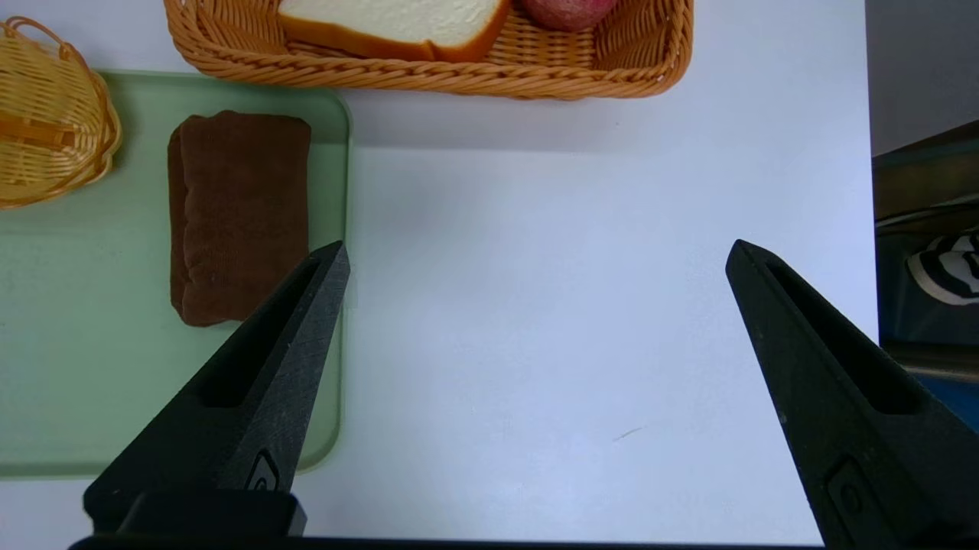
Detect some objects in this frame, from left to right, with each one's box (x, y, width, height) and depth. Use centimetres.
green tray: [0, 73, 350, 404], 32.7 cm
small yellow wicker basket: [0, 18, 122, 191], 32.0 cm
brown wicker basket: [164, 0, 529, 99], 31.2 cm
brown folded towel: [168, 112, 143, 214], 28.6 cm

